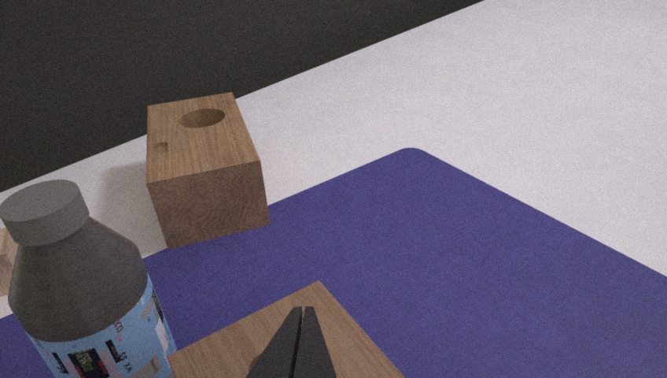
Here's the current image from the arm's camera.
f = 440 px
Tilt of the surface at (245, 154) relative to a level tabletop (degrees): 0
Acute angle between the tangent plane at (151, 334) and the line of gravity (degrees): 0
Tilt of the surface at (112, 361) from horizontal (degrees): 90
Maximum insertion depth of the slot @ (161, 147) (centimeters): 0.4
